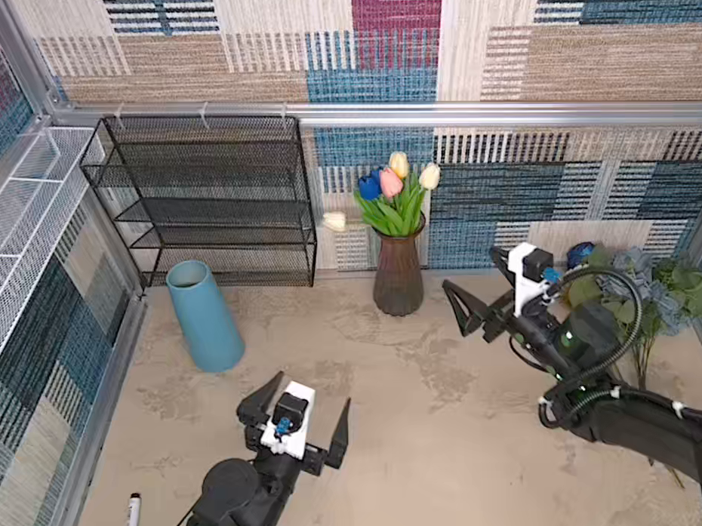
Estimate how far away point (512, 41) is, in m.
0.90
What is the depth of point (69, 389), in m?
1.01
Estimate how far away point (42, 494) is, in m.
0.93
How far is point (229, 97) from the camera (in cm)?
95.8
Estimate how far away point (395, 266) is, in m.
1.07
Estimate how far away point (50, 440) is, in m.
0.94
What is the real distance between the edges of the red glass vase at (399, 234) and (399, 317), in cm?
18.3
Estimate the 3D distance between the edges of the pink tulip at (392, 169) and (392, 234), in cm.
11.6
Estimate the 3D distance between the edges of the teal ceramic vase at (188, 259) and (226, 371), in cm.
23.3
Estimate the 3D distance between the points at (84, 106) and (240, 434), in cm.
60.4
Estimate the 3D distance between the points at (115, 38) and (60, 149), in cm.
20.4
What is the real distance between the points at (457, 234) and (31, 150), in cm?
77.7
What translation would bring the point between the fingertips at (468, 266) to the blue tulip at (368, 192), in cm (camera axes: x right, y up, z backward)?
-14.7, 13.9, -14.5
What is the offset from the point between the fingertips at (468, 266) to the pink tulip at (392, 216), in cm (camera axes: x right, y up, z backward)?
-10.7, 10.5, -18.0
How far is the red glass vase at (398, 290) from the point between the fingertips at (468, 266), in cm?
33.8
